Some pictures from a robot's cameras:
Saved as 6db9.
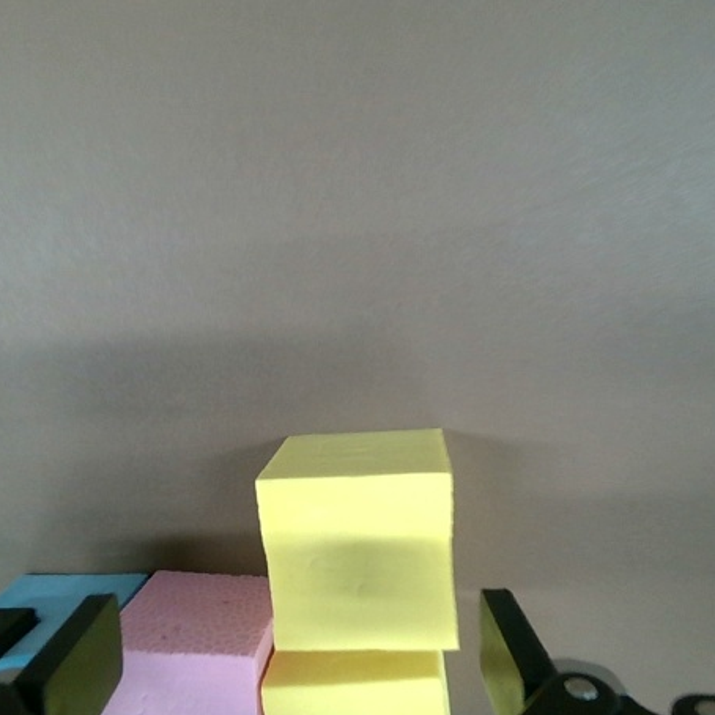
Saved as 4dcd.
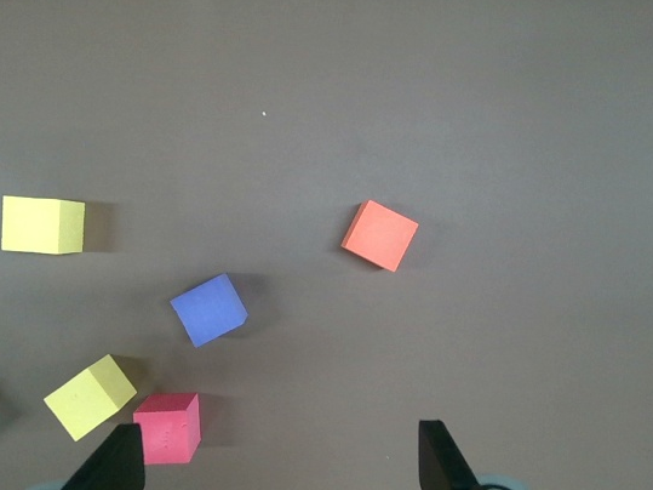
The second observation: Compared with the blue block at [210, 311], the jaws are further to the right in the image.
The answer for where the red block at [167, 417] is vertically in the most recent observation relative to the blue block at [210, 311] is down.
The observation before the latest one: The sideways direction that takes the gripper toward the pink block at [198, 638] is left.
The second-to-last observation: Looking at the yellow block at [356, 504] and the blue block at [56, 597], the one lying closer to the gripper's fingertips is the yellow block.
